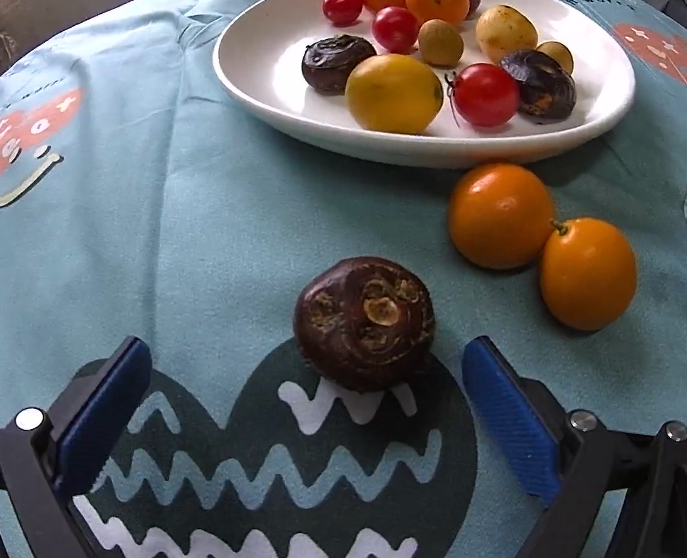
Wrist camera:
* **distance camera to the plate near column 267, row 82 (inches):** 7.7
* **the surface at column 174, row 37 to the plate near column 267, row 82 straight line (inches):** 6.1
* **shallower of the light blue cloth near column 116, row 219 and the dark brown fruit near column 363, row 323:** dark brown fruit
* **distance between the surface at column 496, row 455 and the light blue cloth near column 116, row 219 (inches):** 7.3
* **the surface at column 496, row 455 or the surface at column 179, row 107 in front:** surface at column 496, row 455
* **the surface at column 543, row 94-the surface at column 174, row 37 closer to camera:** surface at column 543, row 94
